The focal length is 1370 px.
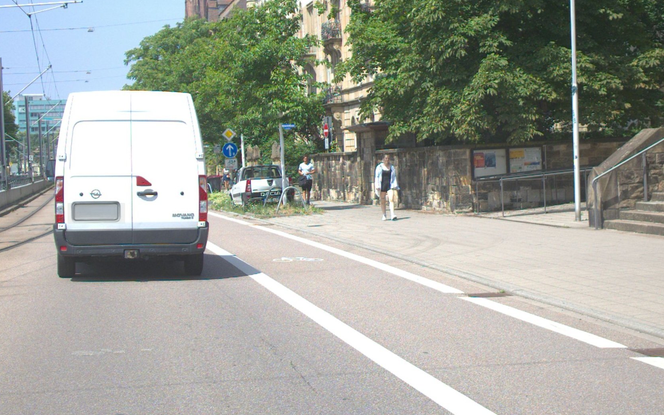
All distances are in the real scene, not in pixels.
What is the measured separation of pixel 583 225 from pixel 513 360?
15343mm

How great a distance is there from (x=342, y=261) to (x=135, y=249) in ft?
12.9

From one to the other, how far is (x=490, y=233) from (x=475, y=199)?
9.58 metres

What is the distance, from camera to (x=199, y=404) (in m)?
8.79

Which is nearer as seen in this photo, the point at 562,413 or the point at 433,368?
the point at 562,413

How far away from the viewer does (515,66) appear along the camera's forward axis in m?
32.3

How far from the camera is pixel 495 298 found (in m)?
15.1

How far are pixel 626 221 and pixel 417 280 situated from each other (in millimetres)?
9058

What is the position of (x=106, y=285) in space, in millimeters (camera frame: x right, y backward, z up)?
(-2755, -16732, -948)

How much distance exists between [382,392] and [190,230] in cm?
872

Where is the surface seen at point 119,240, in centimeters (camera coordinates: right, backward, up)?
(-270, -1734, -41)

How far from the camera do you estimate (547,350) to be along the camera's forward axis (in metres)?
11.1

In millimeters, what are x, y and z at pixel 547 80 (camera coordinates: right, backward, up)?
(5152, -32717, 3027)

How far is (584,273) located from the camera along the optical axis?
56.0 ft

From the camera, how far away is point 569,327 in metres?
12.6

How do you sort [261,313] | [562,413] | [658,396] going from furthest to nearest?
[261,313] > [658,396] > [562,413]

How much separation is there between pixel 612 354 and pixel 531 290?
4984mm

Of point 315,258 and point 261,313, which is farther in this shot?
point 315,258

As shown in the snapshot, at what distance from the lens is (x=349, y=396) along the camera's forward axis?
352 inches

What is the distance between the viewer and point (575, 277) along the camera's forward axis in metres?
16.7

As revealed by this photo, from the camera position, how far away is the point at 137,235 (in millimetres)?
17428

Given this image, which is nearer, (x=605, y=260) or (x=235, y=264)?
(x=605, y=260)

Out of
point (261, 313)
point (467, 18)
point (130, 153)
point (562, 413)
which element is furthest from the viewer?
point (467, 18)
